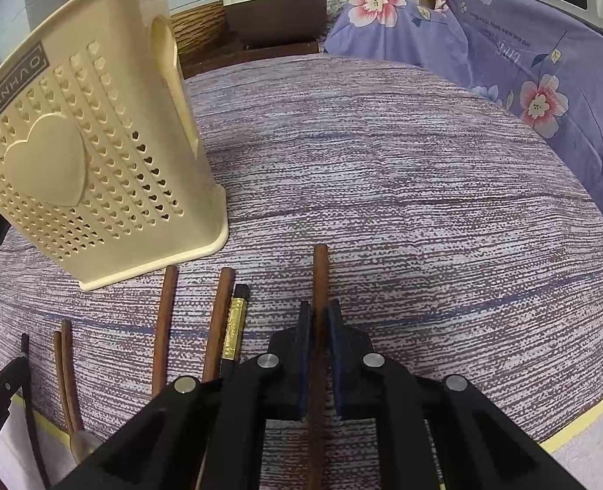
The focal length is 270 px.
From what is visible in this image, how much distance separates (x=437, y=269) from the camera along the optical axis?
0.443 ft

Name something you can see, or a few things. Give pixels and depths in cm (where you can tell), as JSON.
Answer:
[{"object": "spoon bowl", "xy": [83, 441]}, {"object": "brown wooden chopstick", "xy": [320, 269], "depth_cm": 14.3}, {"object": "gold band", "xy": [234, 325]}, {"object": "floral purple cover", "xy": [580, 102]}]

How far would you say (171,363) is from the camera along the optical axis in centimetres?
12.2

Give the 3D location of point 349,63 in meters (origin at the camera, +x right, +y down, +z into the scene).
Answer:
(0.067, -0.270, 0.330)

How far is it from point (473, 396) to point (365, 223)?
0.394 feet

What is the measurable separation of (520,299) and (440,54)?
65.5 cm

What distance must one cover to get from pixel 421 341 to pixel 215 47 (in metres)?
0.79

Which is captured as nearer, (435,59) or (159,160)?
(159,160)

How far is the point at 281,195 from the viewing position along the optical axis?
182 millimetres

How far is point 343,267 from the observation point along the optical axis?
145 millimetres

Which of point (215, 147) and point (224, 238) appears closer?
point (224, 238)

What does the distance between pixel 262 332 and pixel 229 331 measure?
0.65 inches

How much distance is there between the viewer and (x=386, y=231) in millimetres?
154

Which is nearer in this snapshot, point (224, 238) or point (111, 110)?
point (111, 110)

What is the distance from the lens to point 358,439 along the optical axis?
0.309ft

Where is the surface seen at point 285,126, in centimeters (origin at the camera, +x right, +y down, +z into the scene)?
(-1.6, -11.0, 23.4)

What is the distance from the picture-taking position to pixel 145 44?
65 millimetres

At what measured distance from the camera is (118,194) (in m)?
0.11
